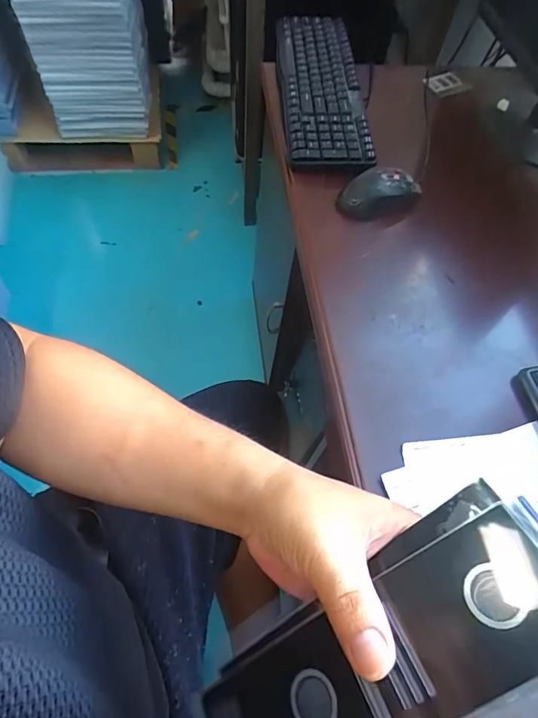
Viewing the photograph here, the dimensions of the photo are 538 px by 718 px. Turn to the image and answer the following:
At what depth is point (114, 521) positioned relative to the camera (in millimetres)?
421

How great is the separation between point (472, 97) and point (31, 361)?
2.731 ft

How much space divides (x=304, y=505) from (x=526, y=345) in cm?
39.6

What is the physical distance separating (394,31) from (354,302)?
0.868 m

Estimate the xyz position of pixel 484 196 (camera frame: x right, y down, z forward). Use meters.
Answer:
(0.293, -0.221, 0.589)

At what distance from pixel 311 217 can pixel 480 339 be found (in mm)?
268

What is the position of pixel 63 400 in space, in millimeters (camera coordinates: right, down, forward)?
(-130, 26, 276)

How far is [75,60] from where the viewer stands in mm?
1160

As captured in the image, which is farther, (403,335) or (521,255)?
(521,255)

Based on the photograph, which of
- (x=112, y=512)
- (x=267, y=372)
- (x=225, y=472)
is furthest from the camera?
(x=267, y=372)

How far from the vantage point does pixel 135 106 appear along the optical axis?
1.275m

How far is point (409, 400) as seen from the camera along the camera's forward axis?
0.460 metres

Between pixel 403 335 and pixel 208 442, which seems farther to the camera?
pixel 403 335

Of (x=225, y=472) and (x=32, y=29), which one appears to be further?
(x=32, y=29)

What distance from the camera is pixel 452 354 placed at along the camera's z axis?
48.9cm

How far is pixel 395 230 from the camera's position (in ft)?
1.888

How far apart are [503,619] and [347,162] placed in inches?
21.98

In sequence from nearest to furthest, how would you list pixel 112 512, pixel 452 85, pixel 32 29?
1. pixel 112 512
2. pixel 452 85
3. pixel 32 29

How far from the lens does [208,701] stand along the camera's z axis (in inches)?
9.10

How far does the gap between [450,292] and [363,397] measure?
0.622 feet

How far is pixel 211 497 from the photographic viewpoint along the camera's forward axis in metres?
0.263

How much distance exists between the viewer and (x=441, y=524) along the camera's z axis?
0.216 metres

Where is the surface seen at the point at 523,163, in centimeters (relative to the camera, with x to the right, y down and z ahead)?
(36.6, -28.1, 62.5)
